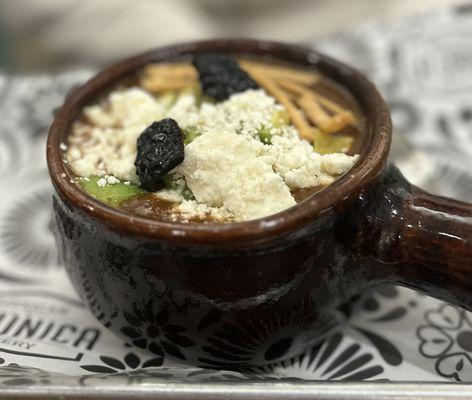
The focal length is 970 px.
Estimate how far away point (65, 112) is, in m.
0.38
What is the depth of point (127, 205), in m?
0.33
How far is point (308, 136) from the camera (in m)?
0.36
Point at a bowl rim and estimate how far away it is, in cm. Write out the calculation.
Pixel: (235, 228)
Opposite edges: (49, 165), (388, 138)
Size in pixels = sqrt((388 - 49)^2 + (165 - 138)^2) = 340 px
Physical size ≈ 11.6 cm
Depth = focal length * physical size / size in pixels = 970 * 11.6 / 340 = 33.1 cm
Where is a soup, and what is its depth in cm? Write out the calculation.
Pixel: (214, 141)
Opposite edges: (64, 156), (361, 126)
Size in pixels = sqrt((361 - 64)^2 + (156 - 126)^2) = 299 px
Physical size ≈ 10.8 cm
Depth = focal length * physical size / size in pixels = 970 * 10.8 / 299 = 35.0 cm
